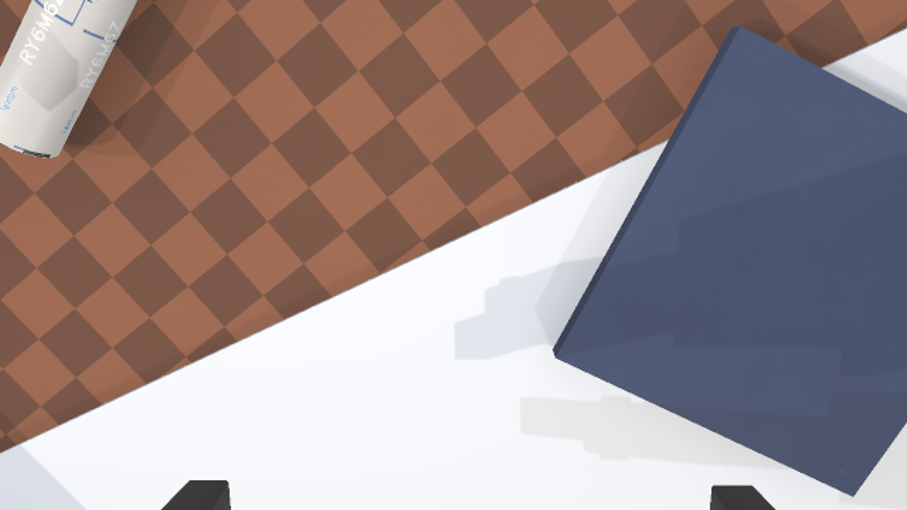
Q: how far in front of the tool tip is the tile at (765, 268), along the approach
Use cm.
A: 4.6
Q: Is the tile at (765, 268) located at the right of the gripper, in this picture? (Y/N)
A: Y
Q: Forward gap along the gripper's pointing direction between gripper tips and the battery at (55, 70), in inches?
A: 1.4
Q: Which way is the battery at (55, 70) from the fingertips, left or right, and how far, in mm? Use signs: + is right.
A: -93
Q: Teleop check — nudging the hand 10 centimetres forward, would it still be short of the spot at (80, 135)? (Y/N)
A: N
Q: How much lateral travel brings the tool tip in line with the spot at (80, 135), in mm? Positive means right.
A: -100
